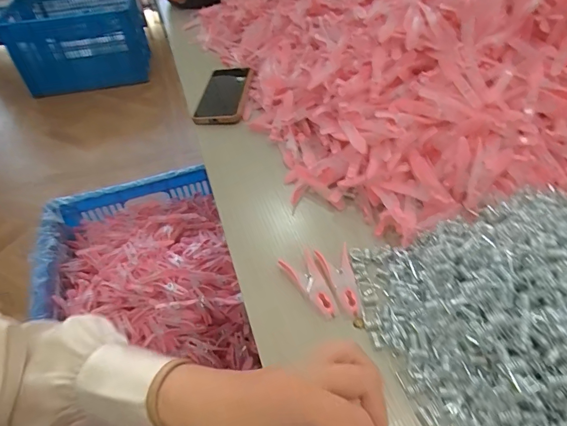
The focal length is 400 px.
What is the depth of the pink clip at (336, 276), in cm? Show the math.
Opposite edges: (342, 247), (360, 312)
Real size ≈ 6.5 cm
Apparent size = √((360 - 342)² + (312 - 247)²) = 67 px
Depth = focal length · real size / apparent size = 400 · 6.5 / 67 = 38.8 cm
